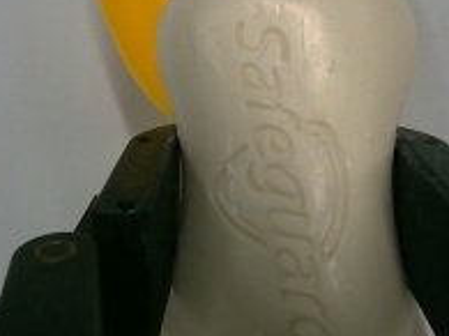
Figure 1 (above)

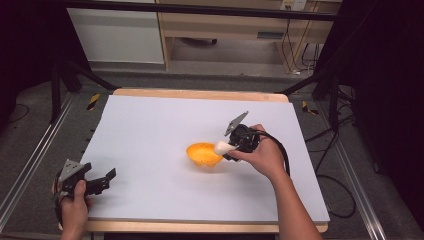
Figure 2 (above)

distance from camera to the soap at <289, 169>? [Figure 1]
0.080 metres
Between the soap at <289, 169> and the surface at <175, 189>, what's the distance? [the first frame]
0.024 metres
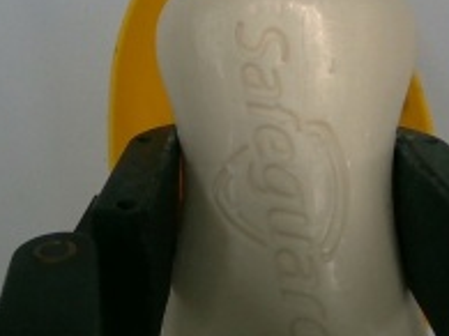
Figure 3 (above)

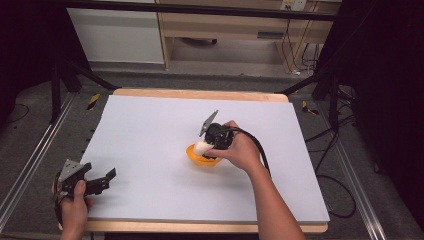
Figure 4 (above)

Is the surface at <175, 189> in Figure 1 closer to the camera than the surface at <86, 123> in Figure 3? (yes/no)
yes
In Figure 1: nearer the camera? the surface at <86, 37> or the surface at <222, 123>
the surface at <222, 123>
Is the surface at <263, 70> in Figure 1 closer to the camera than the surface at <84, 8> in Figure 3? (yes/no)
yes
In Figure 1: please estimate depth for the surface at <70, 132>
0.188 metres
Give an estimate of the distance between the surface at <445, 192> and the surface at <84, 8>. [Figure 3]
0.140 metres
